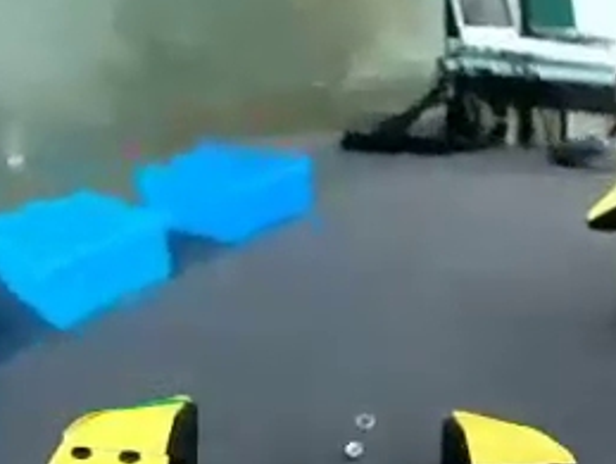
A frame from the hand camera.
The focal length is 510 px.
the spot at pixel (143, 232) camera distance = 37.0cm
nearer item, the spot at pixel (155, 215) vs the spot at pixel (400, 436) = The spot at pixel (400, 436)
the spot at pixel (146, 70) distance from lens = 64.6cm
